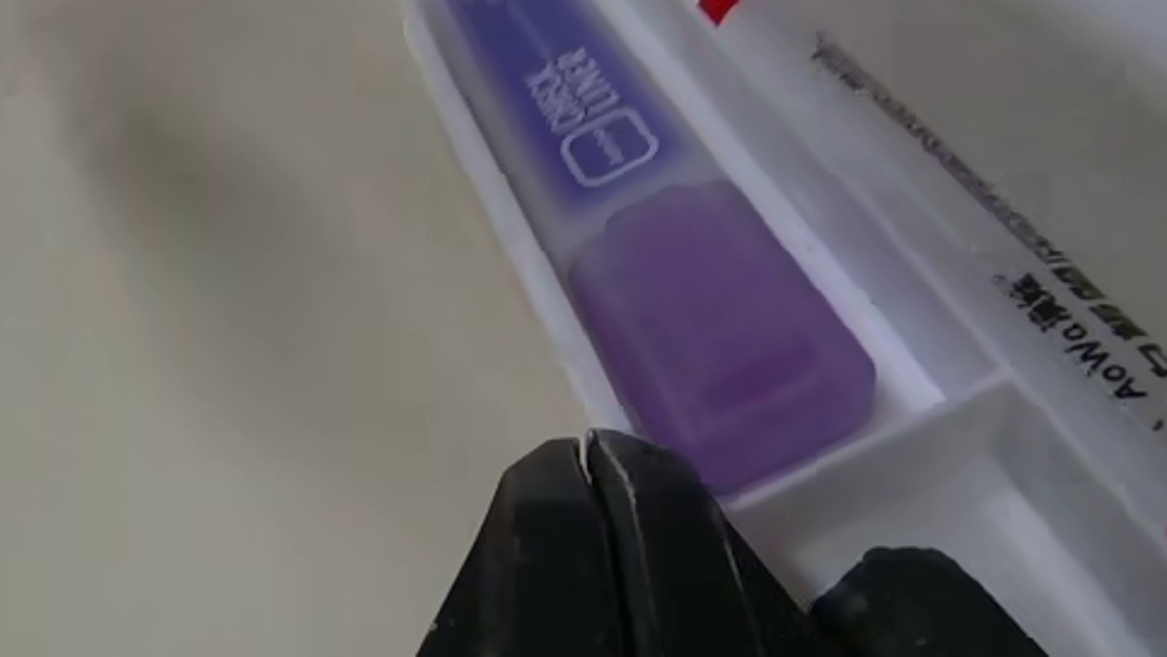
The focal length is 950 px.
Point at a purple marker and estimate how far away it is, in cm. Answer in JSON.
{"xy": [735, 368], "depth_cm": 10.7}
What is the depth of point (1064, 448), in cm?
9.5
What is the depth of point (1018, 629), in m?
0.083
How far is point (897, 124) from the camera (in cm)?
12.6
